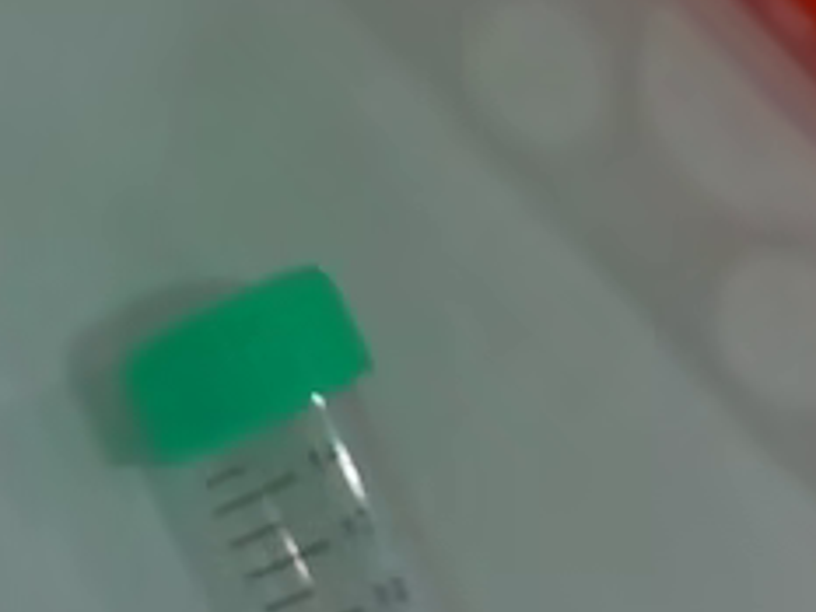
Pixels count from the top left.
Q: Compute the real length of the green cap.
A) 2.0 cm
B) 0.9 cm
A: A
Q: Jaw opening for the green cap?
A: 1.1 cm
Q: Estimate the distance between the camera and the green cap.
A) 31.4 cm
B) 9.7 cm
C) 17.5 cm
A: C
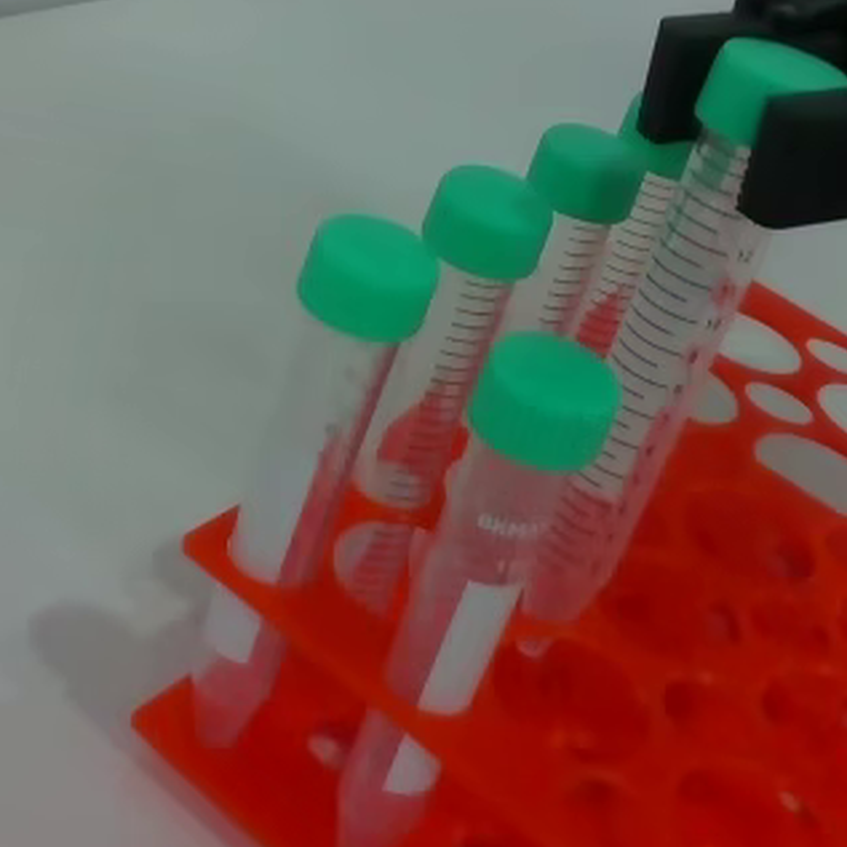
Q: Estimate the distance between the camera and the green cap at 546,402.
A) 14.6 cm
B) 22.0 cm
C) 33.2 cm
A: B
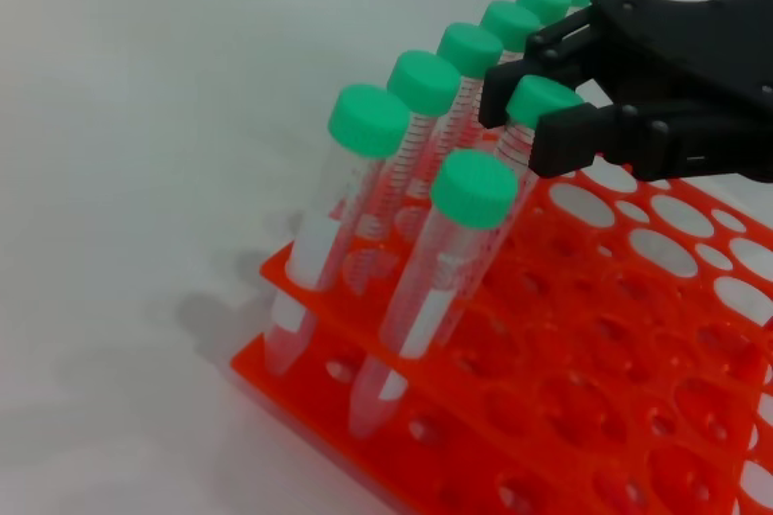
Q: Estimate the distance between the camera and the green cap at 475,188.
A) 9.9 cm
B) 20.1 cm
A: B
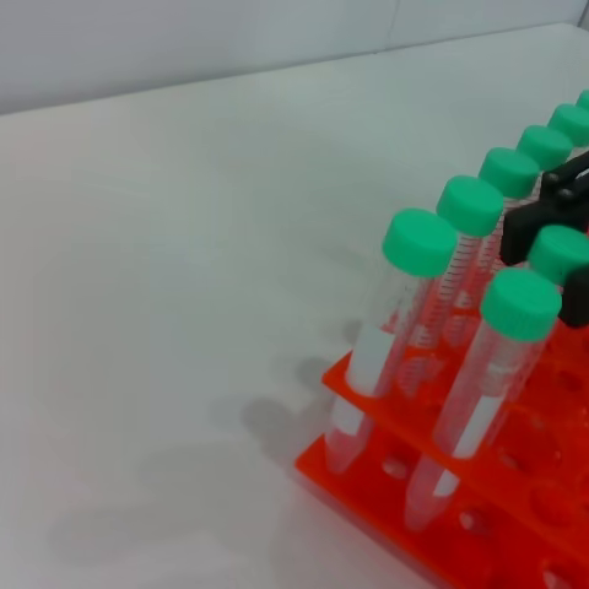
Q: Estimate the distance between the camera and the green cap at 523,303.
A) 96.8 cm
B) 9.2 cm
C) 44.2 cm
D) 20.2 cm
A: D
